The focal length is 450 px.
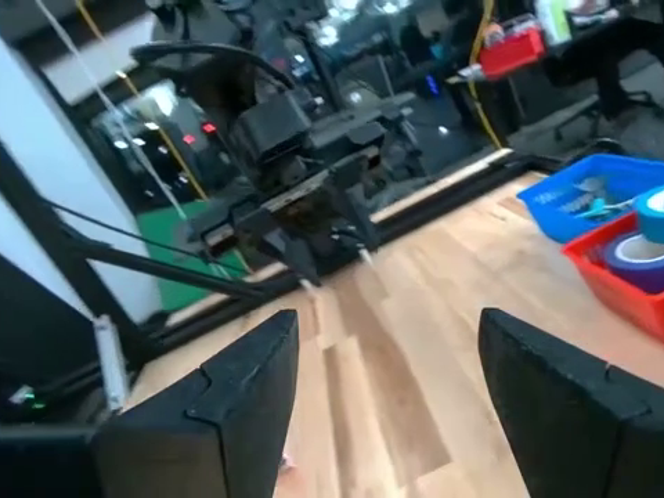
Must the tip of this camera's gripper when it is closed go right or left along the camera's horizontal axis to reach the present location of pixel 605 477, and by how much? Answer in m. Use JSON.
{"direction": "right", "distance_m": 0.022}

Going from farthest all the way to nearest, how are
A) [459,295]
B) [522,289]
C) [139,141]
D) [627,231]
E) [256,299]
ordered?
[139,141] > [256,299] > [459,295] > [522,289] > [627,231]

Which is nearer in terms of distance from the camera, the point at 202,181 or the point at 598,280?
the point at 598,280

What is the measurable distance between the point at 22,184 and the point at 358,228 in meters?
0.553

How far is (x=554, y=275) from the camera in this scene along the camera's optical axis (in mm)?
448

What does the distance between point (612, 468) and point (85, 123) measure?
4.202 metres

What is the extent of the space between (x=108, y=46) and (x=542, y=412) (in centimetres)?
428.2

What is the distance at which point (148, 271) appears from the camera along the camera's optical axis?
2.362ft

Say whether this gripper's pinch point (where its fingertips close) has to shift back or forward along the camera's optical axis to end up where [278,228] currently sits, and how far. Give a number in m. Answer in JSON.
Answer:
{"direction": "forward", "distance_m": 0.258}

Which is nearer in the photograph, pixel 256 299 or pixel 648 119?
pixel 256 299

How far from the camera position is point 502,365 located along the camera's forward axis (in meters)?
0.089

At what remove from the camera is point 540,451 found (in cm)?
7.7

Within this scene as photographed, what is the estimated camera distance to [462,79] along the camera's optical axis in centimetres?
263.1

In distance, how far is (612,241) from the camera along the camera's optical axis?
363 millimetres

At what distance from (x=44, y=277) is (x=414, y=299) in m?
3.517

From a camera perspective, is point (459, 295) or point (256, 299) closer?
point (459, 295)

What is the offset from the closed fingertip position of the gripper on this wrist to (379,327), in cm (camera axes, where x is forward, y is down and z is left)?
(41.6, 7.4, -4.1)

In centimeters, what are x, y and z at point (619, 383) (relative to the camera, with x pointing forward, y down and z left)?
(6.5, 2.0, -4.4)

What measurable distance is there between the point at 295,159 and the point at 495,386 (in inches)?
11.65

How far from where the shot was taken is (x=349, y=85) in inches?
141.65

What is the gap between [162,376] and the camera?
692 mm

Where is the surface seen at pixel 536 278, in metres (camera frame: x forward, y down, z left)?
(0.462, 0.032, -0.217)

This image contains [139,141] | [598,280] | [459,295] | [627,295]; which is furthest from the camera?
[139,141]

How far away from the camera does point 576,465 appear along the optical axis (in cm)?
6.6

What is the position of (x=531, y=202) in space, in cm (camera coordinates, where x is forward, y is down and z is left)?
(50.0, -5.3, -23.0)

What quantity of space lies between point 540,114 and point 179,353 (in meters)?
3.770

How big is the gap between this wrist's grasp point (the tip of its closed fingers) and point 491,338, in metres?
0.023
